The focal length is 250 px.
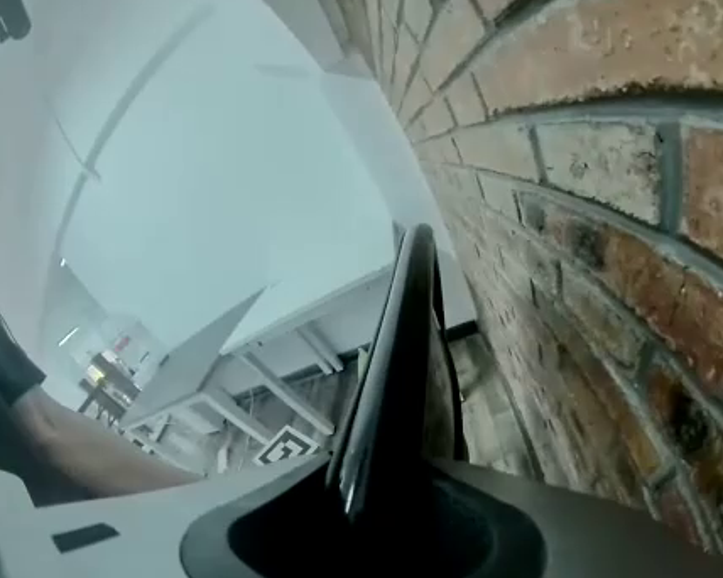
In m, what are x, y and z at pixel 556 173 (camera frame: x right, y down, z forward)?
(0.129, -0.082, 0.143)

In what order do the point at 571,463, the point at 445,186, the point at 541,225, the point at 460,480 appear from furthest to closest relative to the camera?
the point at 445,186, the point at 571,463, the point at 541,225, the point at 460,480

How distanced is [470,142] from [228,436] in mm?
2208

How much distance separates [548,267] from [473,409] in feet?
3.008

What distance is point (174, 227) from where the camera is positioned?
1.212 meters

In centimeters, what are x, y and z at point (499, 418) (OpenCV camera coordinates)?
(53.3, 48.3, 83.0)

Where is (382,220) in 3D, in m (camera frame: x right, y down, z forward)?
(0.090, -0.296, 1.098)

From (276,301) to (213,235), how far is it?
0.567m

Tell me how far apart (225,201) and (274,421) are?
1.361 meters

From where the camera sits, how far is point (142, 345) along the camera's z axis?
1.473 m

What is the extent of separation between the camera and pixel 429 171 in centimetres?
75.3

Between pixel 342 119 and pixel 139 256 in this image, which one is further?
pixel 139 256

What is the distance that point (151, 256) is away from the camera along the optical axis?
1.302 m

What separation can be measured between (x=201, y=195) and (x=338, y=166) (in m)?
0.690

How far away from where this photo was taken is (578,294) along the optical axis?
0.169m

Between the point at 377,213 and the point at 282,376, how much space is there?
1.306 m

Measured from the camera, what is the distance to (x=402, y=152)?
0.928 meters

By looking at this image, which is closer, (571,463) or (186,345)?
(571,463)

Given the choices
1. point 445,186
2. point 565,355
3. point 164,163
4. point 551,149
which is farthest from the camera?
point 164,163

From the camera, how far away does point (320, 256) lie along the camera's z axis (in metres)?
1.200

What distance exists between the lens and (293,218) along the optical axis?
114.8 cm

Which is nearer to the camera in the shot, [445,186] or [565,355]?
[565,355]

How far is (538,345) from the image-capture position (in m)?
0.325
